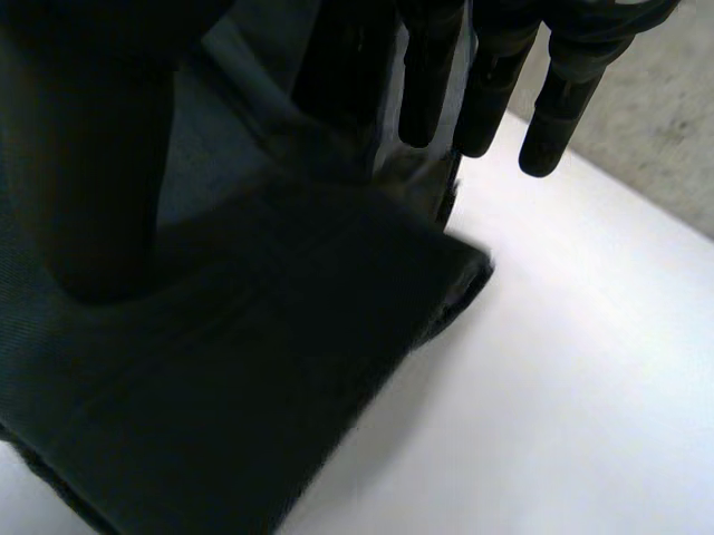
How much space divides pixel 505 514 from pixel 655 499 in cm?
6.7

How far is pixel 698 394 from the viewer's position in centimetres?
21.5

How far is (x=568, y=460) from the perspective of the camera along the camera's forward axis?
0.491 feet

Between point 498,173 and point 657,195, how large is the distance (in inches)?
9.98

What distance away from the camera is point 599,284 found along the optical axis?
262 millimetres

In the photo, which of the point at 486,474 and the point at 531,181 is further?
the point at 531,181

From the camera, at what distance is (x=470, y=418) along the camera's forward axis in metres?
0.146

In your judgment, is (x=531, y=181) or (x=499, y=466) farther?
(x=531, y=181)

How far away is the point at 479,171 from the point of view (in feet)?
1.091

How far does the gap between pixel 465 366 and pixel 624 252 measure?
8.96 inches

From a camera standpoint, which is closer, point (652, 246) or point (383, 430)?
point (383, 430)

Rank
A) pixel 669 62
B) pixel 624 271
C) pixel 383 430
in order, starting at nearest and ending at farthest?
pixel 383 430
pixel 624 271
pixel 669 62

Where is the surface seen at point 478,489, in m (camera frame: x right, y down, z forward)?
(0.037, 0.066, 0.128)

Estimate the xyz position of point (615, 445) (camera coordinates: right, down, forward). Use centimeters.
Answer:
(9.9, 6.9, 16.4)

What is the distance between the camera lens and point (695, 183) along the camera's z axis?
0.452 meters

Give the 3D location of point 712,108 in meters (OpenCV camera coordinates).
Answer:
(0.353, -0.153, 0.428)

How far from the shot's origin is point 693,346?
25.2cm

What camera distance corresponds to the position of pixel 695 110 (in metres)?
0.435

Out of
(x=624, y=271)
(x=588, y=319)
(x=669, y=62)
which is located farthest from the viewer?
(x=669, y=62)

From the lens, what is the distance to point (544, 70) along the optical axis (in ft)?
1.655

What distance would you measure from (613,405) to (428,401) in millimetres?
92

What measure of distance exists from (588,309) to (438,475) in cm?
15.2

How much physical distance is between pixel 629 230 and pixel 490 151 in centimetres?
13.5
